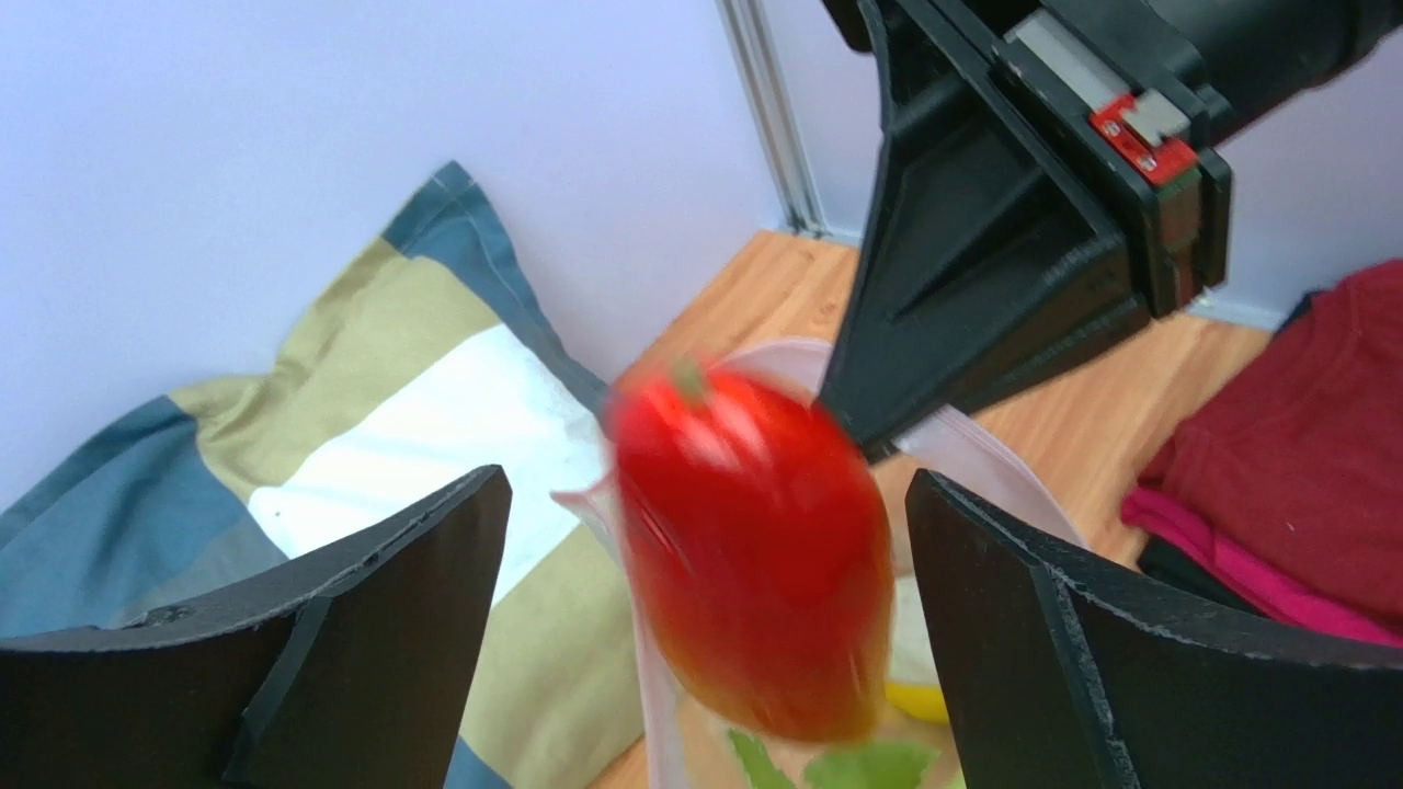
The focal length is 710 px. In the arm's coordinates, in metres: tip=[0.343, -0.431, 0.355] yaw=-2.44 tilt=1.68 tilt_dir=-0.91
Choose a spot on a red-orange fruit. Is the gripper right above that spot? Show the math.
Red-orange fruit: pixel (750, 551)
Going straight down, the gripper lands at: (707, 491)
Offset right in the picture ~ 0.008 m
Offset up in the picture ~ -0.014 m
Picture right, in the arm's axes = (cos(yaw), sin(yaw)) = (cos(-2.44), sin(-2.44)) = (-0.764, -0.645)
Picture up, in the arm's axes = (-sin(yaw), cos(yaw)) = (0.645, -0.764)
Move = offset right * picture right + offset up * picture up = 0.008 * (-0.764, -0.645) + (-0.014) * (0.645, -0.764) = (-0.015, 0.006) m
Goal = tip + move = (0.343, -0.431) + (-0.015, 0.006) = (0.328, -0.425) m
Distance to move = sqrt((-0.015)**2 + 0.006**2) = 0.016 m
Lined up (within 0.02 m)? 0.016 < 0.02, so yes
